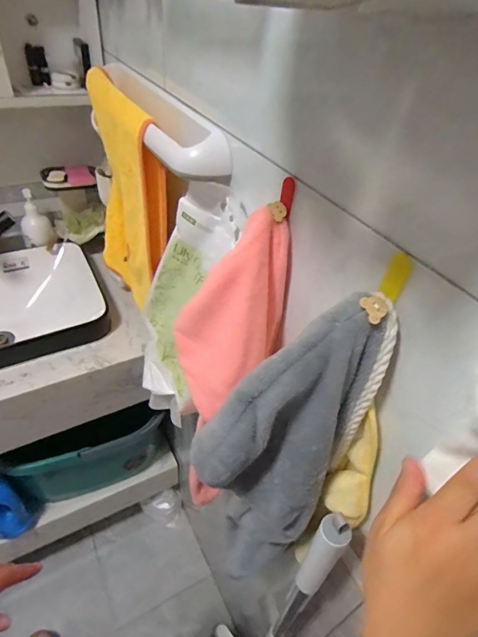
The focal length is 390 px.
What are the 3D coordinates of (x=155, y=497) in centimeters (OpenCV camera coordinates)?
(-24.6, 52.5, 115.5)

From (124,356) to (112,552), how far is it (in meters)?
0.680

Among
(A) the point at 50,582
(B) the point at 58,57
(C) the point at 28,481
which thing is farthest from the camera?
(A) the point at 50,582

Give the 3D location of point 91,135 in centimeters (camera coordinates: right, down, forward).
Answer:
(-31.9, -39.5, 85.0)

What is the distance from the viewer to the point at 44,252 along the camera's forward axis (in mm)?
902

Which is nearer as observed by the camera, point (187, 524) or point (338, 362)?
point (338, 362)

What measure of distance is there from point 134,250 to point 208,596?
96.2 cm

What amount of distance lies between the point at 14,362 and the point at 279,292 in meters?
0.549

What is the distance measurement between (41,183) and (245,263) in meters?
0.717

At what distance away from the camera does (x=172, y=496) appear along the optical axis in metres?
1.190

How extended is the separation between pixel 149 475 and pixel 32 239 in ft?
2.199

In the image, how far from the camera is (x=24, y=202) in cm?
88.7

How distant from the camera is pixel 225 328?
418 mm

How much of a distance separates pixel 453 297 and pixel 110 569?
1.195 m

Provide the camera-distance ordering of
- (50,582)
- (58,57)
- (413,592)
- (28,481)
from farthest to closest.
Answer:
(50,582)
(28,481)
(58,57)
(413,592)

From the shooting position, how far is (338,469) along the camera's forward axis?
0.395 meters

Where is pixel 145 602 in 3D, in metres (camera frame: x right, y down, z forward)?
(-0.250, 0.761, 1.054)

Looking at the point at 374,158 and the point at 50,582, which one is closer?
the point at 374,158

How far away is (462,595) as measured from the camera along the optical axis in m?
0.239

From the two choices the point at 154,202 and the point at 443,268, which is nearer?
the point at 443,268

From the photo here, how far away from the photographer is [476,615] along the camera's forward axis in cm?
23.7

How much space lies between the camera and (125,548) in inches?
44.16

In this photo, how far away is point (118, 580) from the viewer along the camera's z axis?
107.1 cm
